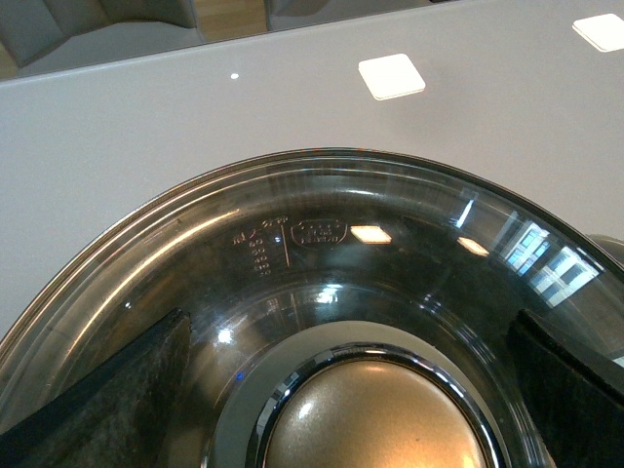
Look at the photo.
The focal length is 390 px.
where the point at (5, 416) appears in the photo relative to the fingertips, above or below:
below
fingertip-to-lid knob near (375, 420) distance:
1.3 inches
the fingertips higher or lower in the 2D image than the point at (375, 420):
higher
